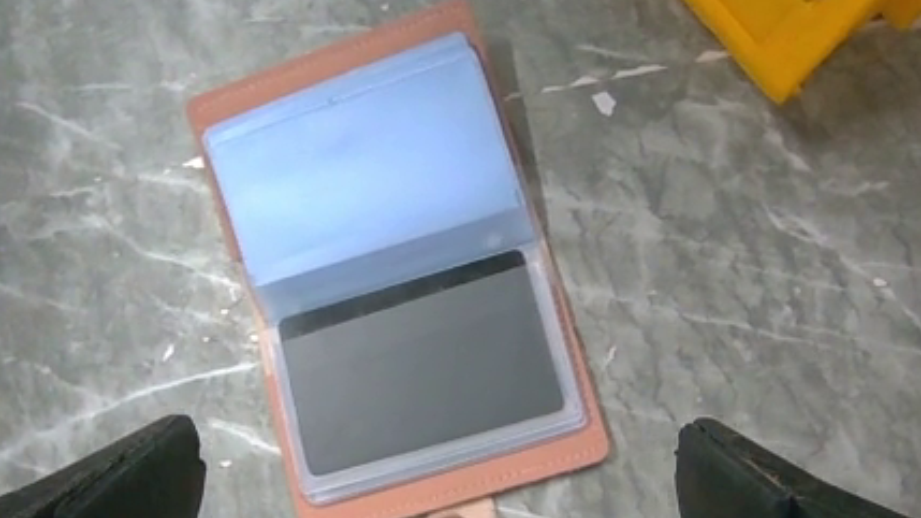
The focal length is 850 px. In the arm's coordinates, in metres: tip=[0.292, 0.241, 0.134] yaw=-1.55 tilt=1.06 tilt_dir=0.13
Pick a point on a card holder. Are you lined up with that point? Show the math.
Card holder: at (421, 353)
Where the gripper would land if lowered vertically: (530, 447)
Offset right in the picture ≈ -0.034 m
Offset up in the picture ≈ 0.030 m
Picture right, in the arm's axes = (cos(yaw), sin(yaw)) = (cos(-1.55), sin(-1.55)) = (0.021, -1.000)
Picture up, in the arm's axes = (-sin(yaw), cos(yaw)) = (1.000, 0.021)
Move = offset right × picture right + offset up × picture up = -0.034 × (0.021, -1.000) + 0.030 × (1.000, 0.021) = (0.029, 0.035) m
Goal = tip + move = (0.292, 0.241) + (0.029, 0.035) = (0.321, 0.276) m
Length of the move = √(0.029² + 0.035²) = 0.045 m
Lined up (within 0.02 m)? 0.045 ≥ 0.02, so no
